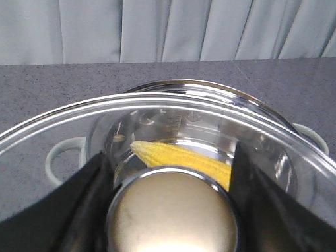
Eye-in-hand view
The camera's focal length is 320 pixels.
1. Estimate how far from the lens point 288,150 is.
0.195 meters
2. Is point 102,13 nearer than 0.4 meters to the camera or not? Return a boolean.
false
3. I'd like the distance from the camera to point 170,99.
0.206 meters
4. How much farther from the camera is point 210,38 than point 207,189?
0.624 meters
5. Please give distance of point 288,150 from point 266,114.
0.201 meters
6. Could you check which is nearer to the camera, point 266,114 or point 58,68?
point 266,114
